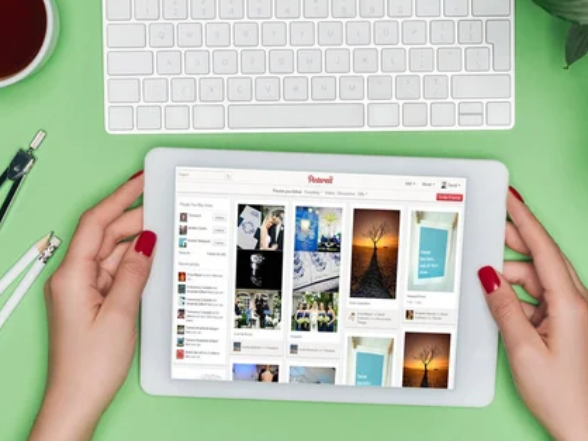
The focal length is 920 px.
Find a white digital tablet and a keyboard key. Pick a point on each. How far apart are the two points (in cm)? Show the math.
White digital tablet: at (320, 278), depth ≈ 62.8 cm
Keyboard key: at (297, 116), depth ≈ 63.1 cm
Offset across the image ≈ 11.1 cm
Depth offset = 63.1 − 62.8 = 0.3 cm
Straight-line distance = √(offset across the image² + depth offset²) = √(11.1² + 0.3²) = 11.1 cm
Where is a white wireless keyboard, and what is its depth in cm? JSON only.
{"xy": [307, 47], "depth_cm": 63.0}
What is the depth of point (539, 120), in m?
0.639
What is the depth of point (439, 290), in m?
0.628
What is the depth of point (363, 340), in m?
0.631
